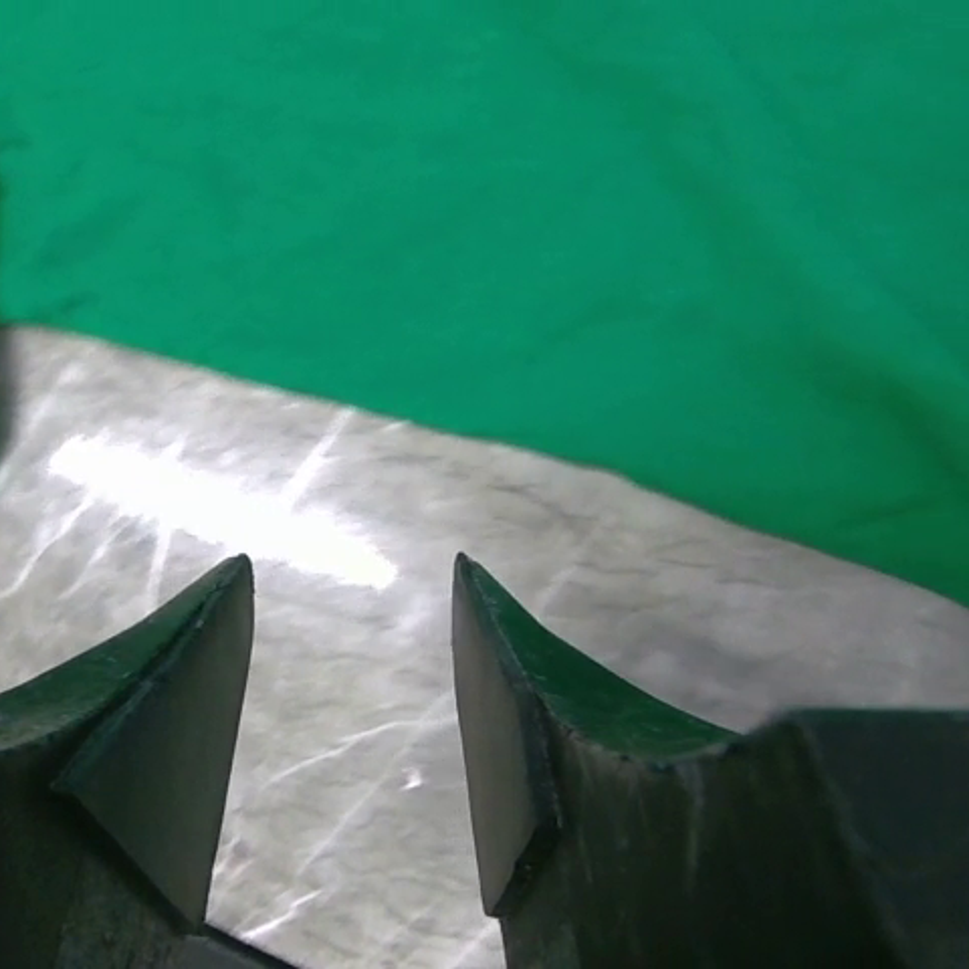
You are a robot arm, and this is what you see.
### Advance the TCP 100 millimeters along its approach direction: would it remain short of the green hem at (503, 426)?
no

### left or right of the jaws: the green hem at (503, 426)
right

